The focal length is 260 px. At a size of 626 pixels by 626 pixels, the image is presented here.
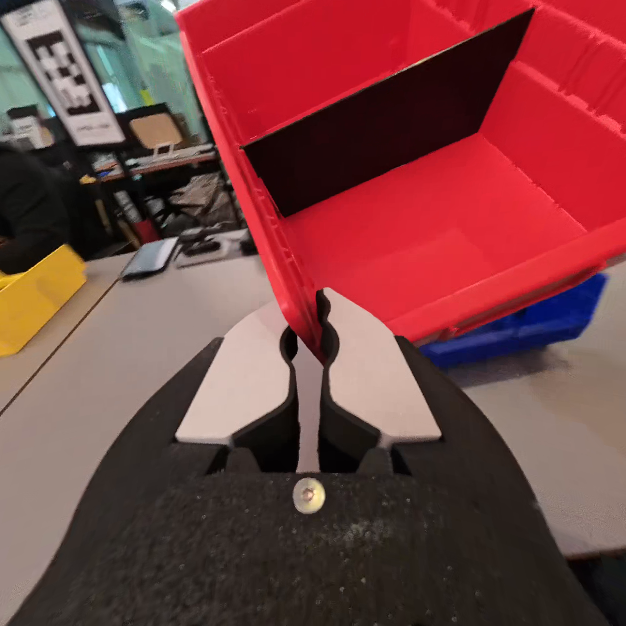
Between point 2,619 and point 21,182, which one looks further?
point 21,182

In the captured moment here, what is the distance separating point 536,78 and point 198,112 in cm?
619.3

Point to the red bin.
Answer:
[423,237]

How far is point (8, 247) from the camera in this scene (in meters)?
0.722

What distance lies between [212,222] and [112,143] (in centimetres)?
215.1

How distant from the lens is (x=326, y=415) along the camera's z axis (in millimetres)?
73

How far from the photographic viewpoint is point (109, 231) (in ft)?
3.706

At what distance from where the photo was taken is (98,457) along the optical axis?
12.24 inches

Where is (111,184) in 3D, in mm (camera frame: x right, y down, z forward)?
(-1737, -1103, 2258)

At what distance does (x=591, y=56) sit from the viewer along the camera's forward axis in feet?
0.470

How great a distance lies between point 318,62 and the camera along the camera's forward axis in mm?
243

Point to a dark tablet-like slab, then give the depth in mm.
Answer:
(149, 259), 682 mm

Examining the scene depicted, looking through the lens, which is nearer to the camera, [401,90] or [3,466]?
[401,90]

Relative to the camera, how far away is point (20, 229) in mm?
758

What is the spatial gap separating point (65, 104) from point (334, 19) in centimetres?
90.5

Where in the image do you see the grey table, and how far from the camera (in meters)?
[152,355], 0.430 meters

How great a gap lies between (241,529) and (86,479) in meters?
0.376

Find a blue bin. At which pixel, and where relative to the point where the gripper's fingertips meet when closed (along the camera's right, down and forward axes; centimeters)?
(521, 321), offset (23.7, 2.0, 15.3)

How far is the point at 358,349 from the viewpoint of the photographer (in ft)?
0.291

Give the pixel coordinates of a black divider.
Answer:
(382, 135)

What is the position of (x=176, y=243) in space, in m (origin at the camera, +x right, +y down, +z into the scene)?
(-0.393, -0.201, 0.757)

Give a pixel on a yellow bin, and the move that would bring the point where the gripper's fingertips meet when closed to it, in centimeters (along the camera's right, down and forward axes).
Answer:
(37, 298), offset (-59.2, -2.2, 42.2)

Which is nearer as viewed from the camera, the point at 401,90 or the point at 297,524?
the point at 297,524
